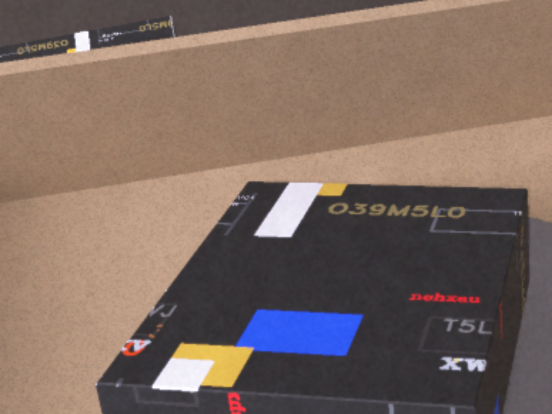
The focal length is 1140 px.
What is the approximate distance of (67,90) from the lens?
2.282 feet

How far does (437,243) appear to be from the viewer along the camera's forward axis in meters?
0.588

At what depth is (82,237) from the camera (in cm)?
75.1

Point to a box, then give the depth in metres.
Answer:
(330, 353), 0.507 metres

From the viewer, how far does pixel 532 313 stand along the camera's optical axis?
677 mm

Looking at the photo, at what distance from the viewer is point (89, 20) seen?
4.230 ft

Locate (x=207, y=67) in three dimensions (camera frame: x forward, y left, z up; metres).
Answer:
(0.693, 0.041, 0.083)

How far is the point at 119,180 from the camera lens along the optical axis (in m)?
0.770

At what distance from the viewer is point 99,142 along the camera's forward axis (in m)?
0.736

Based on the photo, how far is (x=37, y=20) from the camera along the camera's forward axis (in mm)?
1286
